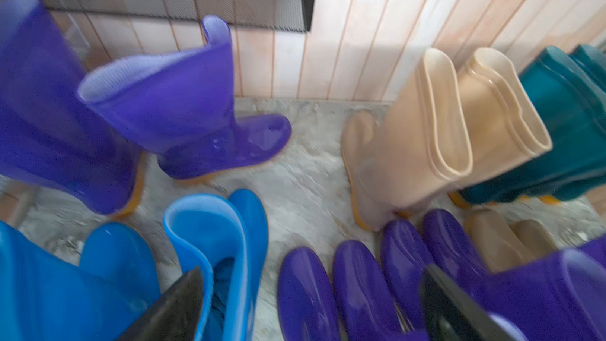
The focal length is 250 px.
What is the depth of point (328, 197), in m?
0.476
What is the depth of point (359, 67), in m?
0.580
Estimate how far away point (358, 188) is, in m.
0.428
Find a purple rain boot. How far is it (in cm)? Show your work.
Pixel: (363, 298)
Edges: (345, 325), (390, 294)
Apparent span = √((390 − 345)² + (325 − 294)²) = 55 px
Physical span ≈ 8.0 cm
Distance from the camera = focal length × physical span ÷ apparent span = 250 × 8.0 ÷ 55 = 36.4 cm
